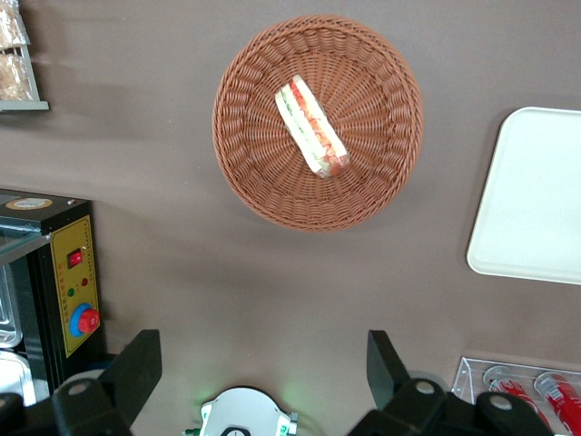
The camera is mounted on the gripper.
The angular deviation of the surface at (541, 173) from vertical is 89°.
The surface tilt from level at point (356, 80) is 2°.
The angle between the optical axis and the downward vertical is 19°.
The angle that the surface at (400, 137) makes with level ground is 60°.
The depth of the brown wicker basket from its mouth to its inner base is 45 millimetres.
